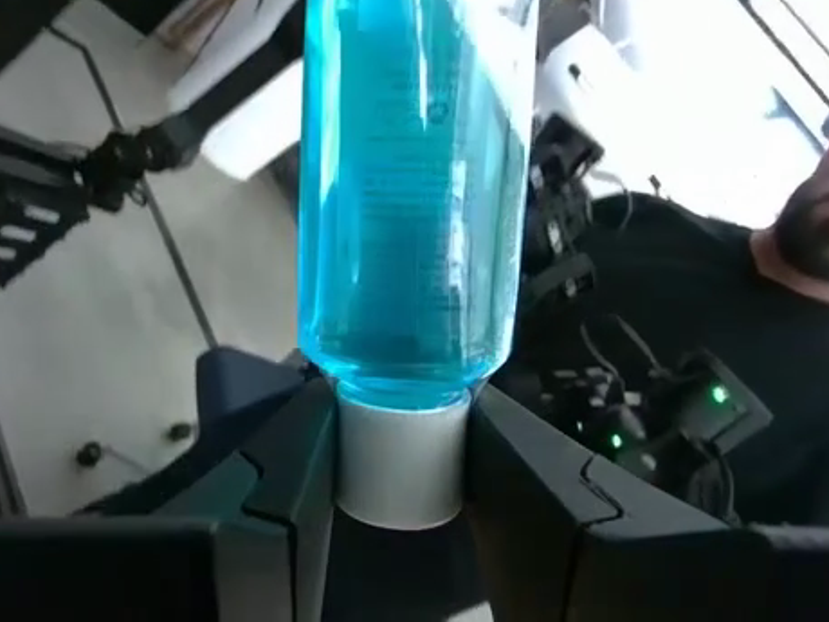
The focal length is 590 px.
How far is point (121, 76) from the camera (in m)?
3.09
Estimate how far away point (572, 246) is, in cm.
66.3
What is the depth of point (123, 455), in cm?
179.3
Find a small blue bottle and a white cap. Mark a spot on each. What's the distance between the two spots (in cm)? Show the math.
Small blue bottle: pixel (419, 36), depth ~ 8.5 cm
White cap: pixel (399, 444), depth ~ 9.2 cm
Gap across the image ~ 6.1 cm
Depth gap = 9.2 - 8.5 = 0.7 cm
Straight-line distance = sqrt(gap across the image**2 + depth gap**2) = sqrt(6.1**2 + 0.7**2) = 6.1 cm
